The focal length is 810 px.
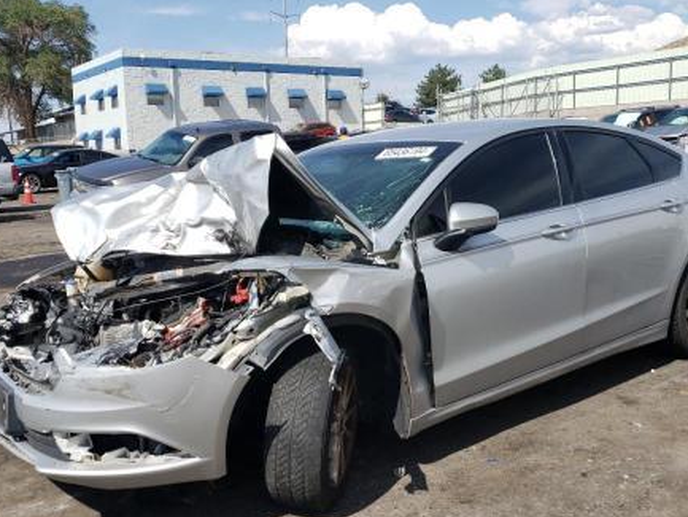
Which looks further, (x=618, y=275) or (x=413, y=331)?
(x=618, y=275)

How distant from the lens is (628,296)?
189 inches

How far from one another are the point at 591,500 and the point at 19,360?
2626 millimetres

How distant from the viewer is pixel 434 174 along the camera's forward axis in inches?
161

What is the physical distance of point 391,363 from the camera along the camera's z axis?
12.2 feet

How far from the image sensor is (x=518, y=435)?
4.34 metres

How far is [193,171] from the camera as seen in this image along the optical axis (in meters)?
4.01

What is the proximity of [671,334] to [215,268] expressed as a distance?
3212 millimetres

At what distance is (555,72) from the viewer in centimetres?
3536

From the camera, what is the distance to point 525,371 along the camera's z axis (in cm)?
424

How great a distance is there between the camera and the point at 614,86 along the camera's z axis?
32.5 meters

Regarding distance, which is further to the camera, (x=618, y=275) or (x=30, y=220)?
(x=30, y=220)

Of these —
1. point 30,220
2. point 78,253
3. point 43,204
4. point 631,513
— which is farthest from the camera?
point 43,204

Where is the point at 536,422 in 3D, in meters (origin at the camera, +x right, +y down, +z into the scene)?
(1.08, 0.92, 4.51)

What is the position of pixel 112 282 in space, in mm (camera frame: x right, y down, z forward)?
(-1106, 115, 3901)

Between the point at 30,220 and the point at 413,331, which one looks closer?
the point at 413,331

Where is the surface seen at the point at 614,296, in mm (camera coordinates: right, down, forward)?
(1569, 222, 4693)

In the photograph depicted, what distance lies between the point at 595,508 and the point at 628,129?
278cm

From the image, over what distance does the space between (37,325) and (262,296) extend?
52.6 inches

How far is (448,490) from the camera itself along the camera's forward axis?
12.2ft

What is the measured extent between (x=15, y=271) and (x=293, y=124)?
124 ft

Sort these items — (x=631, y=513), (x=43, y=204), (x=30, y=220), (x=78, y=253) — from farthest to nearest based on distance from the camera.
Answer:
1. (x=43, y=204)
2. (x=30, y=220)
3. (x=78, y=253)
4. (x=631, y=513)

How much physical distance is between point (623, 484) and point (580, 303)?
1.11 m
